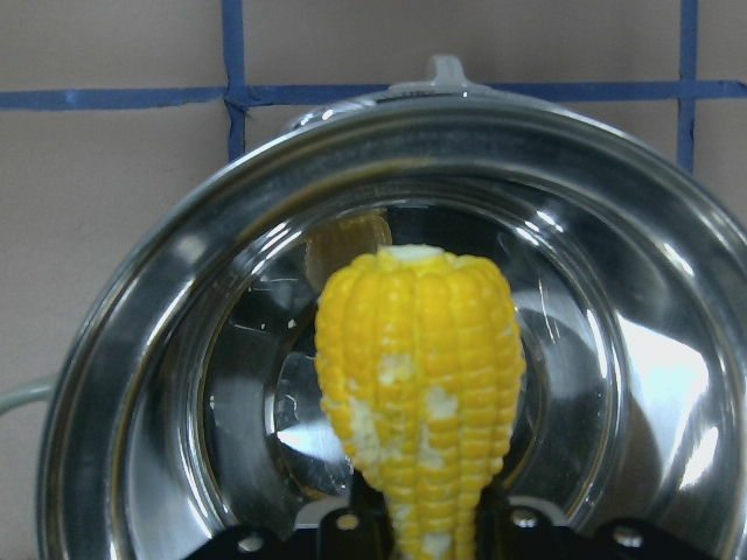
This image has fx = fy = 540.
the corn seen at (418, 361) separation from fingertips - 2 in
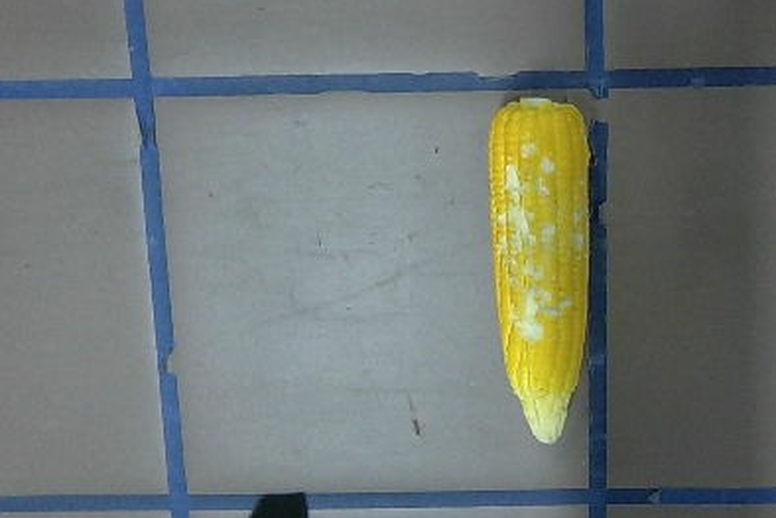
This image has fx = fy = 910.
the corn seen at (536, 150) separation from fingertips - 11 in
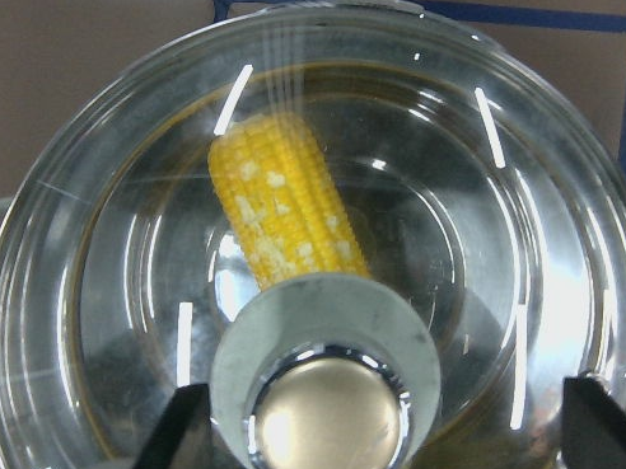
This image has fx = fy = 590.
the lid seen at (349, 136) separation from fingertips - 5 in
